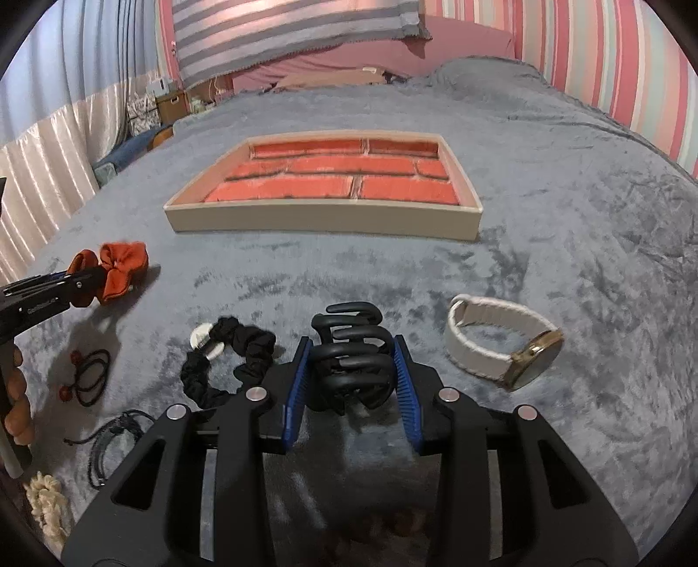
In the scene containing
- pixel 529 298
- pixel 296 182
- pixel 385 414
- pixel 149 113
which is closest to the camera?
pixel 385 414

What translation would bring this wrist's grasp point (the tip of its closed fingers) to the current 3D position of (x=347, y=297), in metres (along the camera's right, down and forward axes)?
(-0.002, -0.023, 0.059)

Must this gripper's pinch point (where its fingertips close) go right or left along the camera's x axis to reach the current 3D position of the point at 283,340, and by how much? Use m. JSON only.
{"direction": "left", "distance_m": 0.042}

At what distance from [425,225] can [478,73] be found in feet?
4.57

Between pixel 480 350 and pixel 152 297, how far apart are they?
257mm

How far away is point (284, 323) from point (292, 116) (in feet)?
2.29

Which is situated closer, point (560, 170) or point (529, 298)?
point (529, 298)

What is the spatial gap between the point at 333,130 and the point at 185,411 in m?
0.56

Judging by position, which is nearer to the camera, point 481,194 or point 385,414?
point 385,414

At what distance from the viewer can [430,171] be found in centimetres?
33.8

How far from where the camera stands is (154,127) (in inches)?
54.13

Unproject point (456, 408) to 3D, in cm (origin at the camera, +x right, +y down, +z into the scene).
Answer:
(3.2, 3.9, 6.9)

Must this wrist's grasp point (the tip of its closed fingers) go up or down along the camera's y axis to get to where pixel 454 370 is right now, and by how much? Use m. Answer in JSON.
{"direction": "down", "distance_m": 0.020}

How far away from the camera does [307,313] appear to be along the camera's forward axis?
0.18m

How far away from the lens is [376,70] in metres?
1.32

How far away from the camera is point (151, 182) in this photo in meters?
0.43

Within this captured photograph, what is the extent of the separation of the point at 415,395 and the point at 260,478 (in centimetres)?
5.4

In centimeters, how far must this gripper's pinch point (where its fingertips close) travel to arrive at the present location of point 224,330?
8.0

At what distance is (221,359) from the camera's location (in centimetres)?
15.3

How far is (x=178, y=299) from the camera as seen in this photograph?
0.19 metres

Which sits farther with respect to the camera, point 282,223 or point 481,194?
point 481,194

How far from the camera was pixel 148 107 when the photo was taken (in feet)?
4.14

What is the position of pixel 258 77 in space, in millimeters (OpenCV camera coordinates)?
(-613, -1362, 1388)

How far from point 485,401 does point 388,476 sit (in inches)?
2.73

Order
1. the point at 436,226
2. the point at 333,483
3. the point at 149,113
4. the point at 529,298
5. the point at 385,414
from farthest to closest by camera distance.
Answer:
1. the point at 149,113
2. the point at 436,226
3. the point at 529,298
4. the point at 385,414
5. the point at 333,483

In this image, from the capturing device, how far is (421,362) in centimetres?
15.3

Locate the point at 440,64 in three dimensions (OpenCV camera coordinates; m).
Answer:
(0.597, -1.387, 1.271)
